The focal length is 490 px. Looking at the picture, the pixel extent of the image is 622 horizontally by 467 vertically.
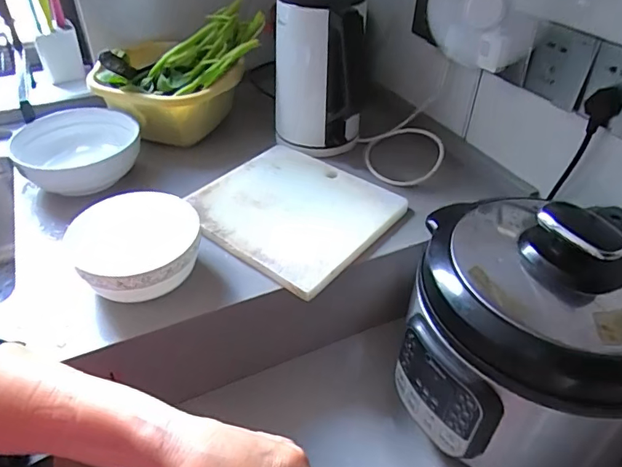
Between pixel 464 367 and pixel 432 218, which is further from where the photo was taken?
pixel 432 218

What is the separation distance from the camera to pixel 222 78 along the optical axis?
82.5 centimetres

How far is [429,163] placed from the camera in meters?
0.761

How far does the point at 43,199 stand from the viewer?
708 millimetres

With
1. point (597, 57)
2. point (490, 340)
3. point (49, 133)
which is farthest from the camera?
point (49, 133)

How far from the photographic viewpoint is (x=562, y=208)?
51.2cm

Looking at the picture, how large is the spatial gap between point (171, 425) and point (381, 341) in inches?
18.85

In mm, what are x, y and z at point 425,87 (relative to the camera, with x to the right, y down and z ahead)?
(207, -267, 887)

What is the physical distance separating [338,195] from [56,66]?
2.375 ft

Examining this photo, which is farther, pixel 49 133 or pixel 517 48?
pixel 49 133

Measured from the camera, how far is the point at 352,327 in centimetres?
69.3

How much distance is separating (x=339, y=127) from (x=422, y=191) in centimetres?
16.4

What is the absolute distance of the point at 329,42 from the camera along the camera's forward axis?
724mm

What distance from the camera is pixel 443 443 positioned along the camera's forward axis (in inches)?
20.79

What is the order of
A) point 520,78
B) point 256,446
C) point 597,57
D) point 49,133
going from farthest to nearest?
point 49,133, point 520,78, point 597,57, point 256,446

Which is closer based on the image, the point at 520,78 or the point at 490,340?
the point at 490,340

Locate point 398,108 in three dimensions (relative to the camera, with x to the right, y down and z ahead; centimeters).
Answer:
(16.5, -23.9, 92.8)

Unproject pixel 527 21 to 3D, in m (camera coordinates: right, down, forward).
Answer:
(0.282, -0.278, 0.639)

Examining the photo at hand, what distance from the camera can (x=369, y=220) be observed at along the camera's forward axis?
65.7 cm

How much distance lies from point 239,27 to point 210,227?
379mm

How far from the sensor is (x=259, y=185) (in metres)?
0.732

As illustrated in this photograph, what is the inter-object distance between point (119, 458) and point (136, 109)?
610 millimetres

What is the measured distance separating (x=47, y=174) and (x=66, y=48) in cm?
47.1
